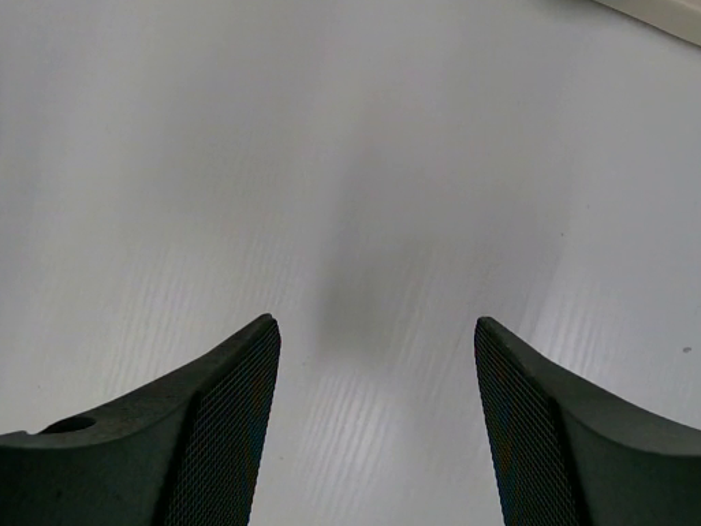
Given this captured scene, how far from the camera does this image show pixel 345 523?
272 mm

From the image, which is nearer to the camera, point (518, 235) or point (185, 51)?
point (518, 235)

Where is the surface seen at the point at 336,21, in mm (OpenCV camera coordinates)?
(-7, -126, 279)

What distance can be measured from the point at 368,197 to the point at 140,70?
140 mm

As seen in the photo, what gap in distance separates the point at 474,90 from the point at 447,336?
126mm

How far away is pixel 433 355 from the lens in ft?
0.88

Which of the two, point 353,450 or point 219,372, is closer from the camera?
point 219,372

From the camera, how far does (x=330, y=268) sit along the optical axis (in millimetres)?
276

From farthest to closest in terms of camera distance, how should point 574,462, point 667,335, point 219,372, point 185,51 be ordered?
point 185,51
point 667,335
point 219,372
point 574,462

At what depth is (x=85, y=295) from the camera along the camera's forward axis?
29.1 cm

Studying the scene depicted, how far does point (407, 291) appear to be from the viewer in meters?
0.27

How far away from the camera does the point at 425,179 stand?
0.27 m

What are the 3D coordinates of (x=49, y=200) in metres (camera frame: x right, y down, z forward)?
(-0.160, -0.033, 0.294)

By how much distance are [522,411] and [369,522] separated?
20.5 centimetres

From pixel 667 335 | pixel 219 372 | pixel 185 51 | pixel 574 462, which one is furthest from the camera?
pixel 185 51

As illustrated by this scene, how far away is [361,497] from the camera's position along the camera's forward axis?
272mm

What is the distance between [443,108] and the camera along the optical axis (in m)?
0.27

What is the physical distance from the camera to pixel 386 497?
0.27m

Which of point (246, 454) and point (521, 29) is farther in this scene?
point (521, 29)

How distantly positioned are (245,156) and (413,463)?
180 millimetres

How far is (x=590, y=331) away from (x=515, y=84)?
0.430 ft

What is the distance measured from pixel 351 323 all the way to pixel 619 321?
13.5cm

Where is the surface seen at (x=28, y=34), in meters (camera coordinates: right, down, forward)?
(-0.173, -0.123, 0.298)
